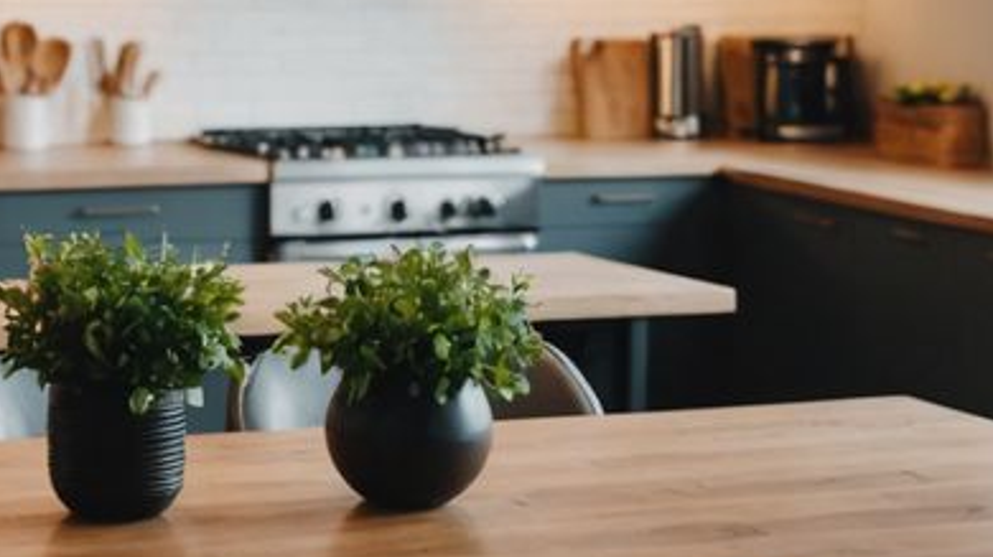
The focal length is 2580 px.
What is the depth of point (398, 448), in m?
2.938
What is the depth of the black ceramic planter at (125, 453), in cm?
289.5
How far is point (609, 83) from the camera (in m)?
7.125
